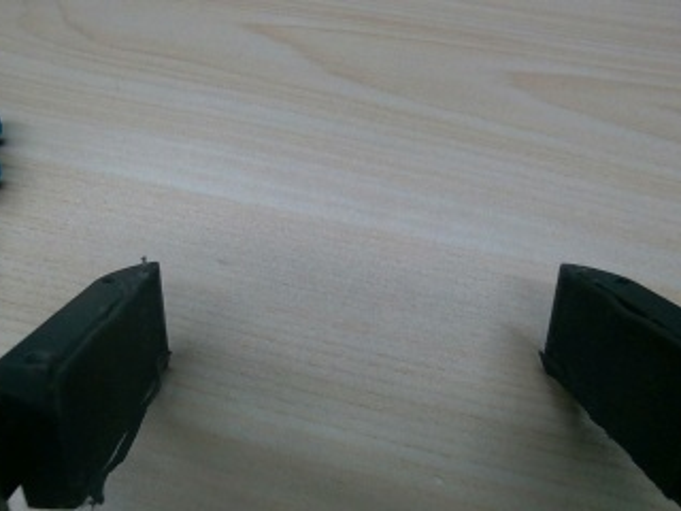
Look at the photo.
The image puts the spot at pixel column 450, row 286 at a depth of 4.4in.
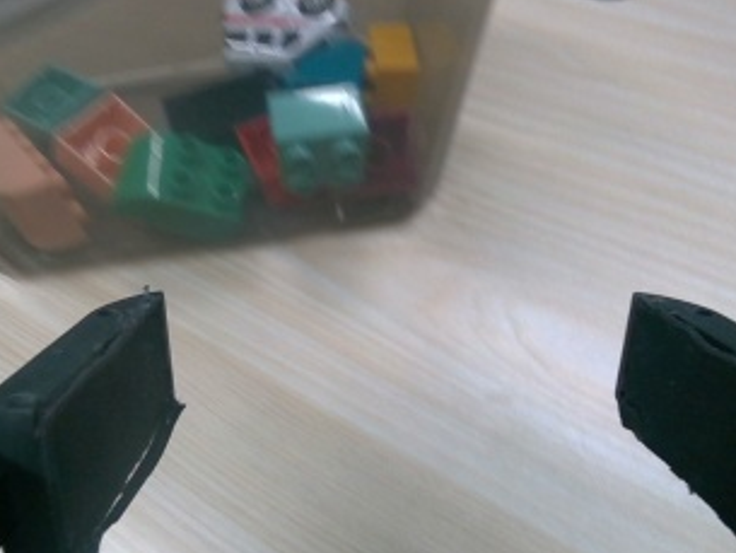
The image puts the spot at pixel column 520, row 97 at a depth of 10.7in.
